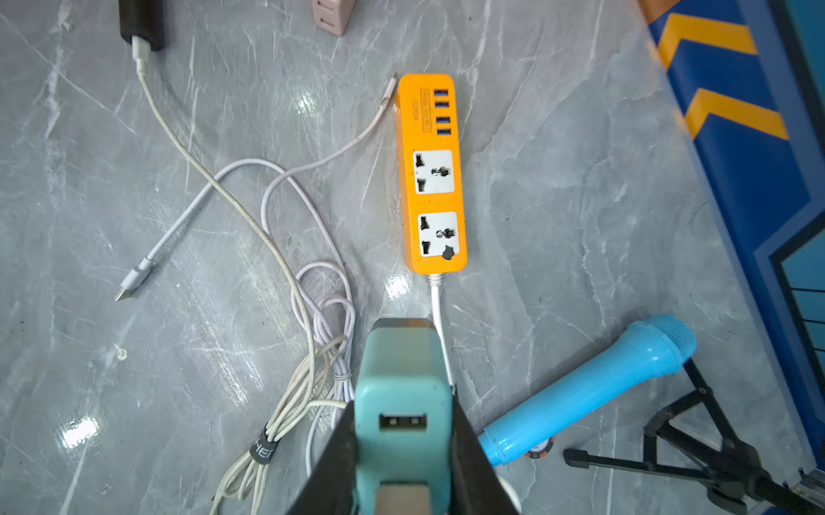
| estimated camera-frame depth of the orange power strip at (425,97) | 24.5 centimetres |
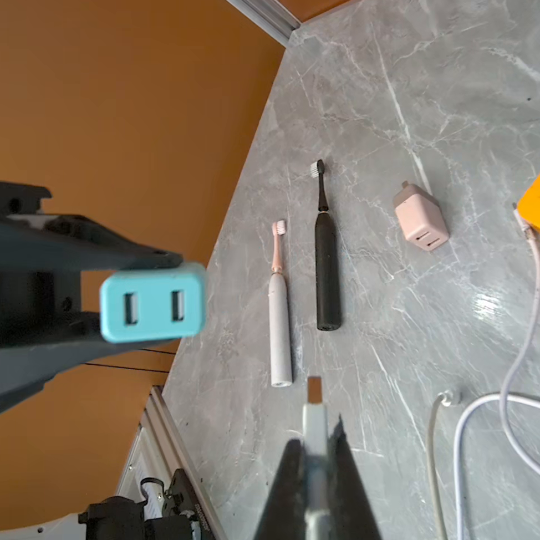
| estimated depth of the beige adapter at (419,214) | 32.1 centimetres |
